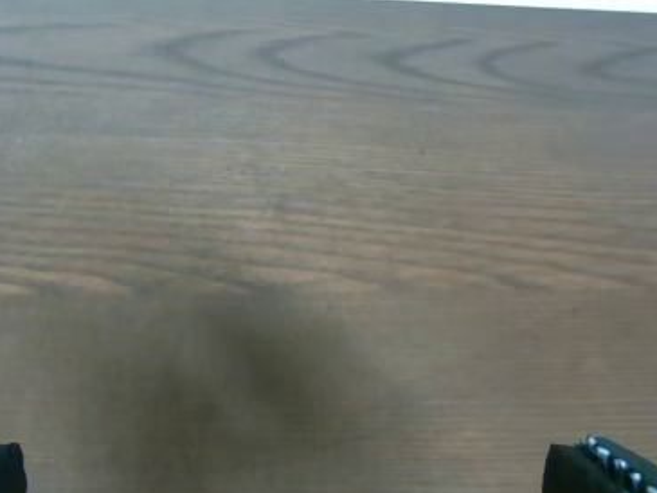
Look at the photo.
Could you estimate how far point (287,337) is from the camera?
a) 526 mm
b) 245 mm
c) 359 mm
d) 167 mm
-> c)
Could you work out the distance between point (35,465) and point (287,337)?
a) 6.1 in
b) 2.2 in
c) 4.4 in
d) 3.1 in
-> a)
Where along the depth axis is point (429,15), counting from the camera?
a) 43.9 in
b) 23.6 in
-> b)
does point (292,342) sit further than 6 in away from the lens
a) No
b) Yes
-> b)
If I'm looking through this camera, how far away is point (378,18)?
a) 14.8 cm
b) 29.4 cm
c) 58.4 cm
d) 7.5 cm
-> c)
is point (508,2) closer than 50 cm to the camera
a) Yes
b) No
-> b)
